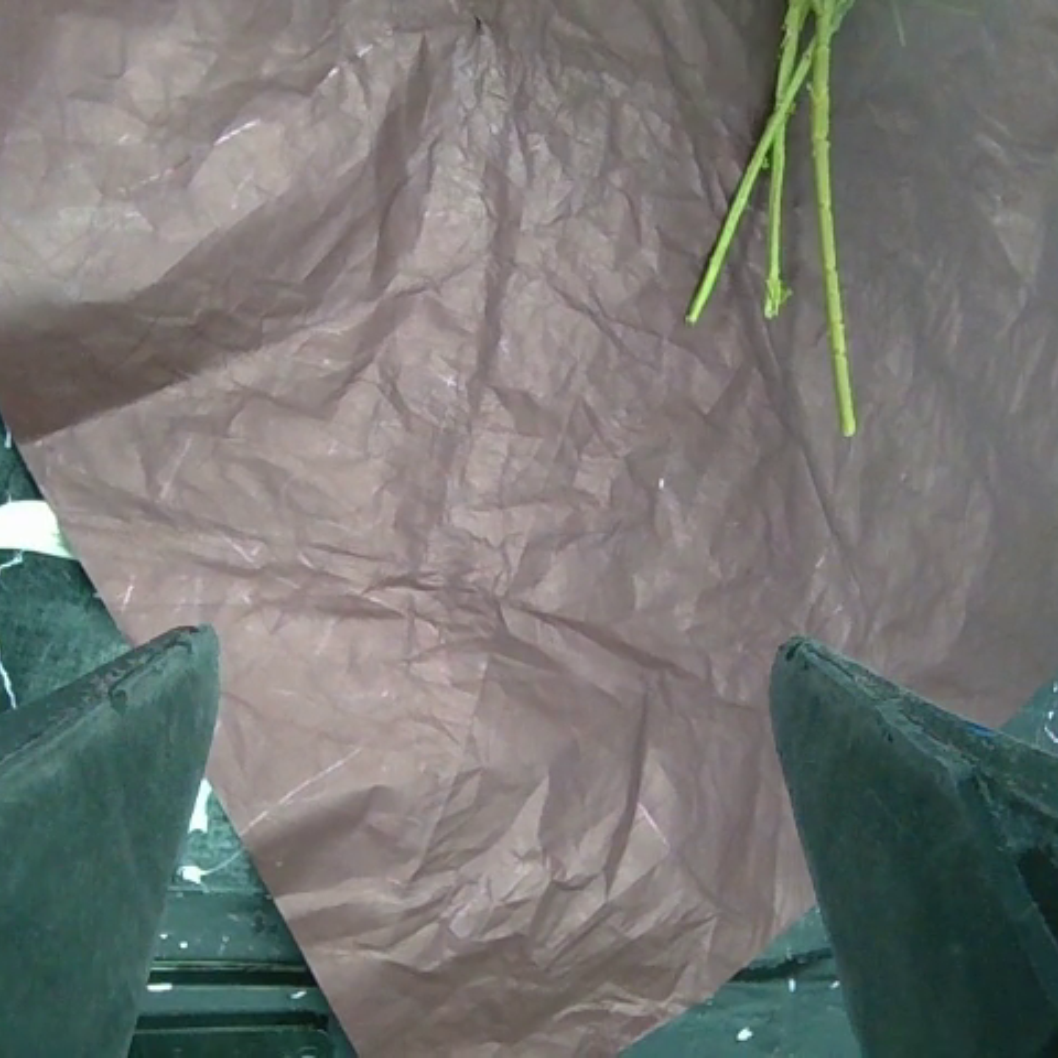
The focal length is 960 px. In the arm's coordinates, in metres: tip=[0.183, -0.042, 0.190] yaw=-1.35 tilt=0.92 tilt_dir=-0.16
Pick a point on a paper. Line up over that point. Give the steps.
Paper: pixel (311, 230)
Going straight down, the gripper lands at: (259, 569)
Error right in the image ~ 0.018 m
Error up in the image ~ 0.111 m
Image right, in the arm's axes = (cos(yaw), sin(yaw)) = (cos(-1.35), sin(-1.35)) = (0.219, -0.976)
Image up, in the arm's axes = (-sin(yaw), cos(yaw)) = (0.976, 0.219)
Move = error right * image right + error up * image up = 0.018 * (0.219, -0.976) + 0.111 * (0.976, 0.219) = (0.112, 0.007) m
Target = tip + move = (0.183, -0.042) + (0.112, 0.007) = (0.295, -0.035) m
Distance to move = sqrt(0.112**2 + 0.007**2) = 0.112 m
Already lined up (within 0.02 m)? 0.112 >= 0.02, so no
